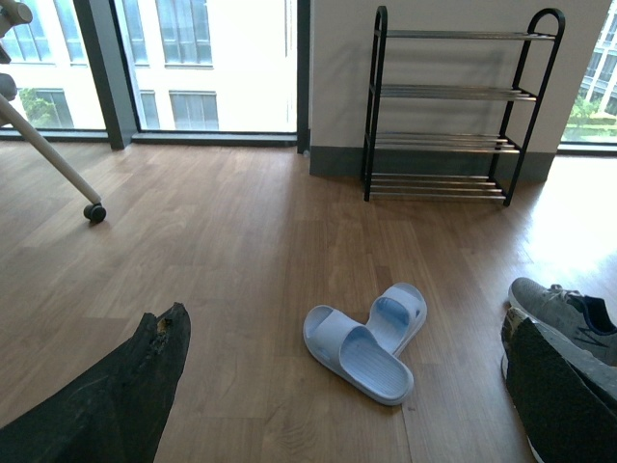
[INFO] distance from the point at (377,265) to the point at (175,177) (m): 0.88
[INFO] the point at (111,51) vs the point at (377,265) closest: point at (377,265)
[INFO] d_depth(the point at (107,58), the point at (63,223)) (m): 0.41
[INFO] the point at (369,119) distance from viewpoint (m): 1.29
[INFO] the point at (175,177) range from camera (m): 1.45
[INFO] sensor-to-point at (224,160) distance (m): 1.61
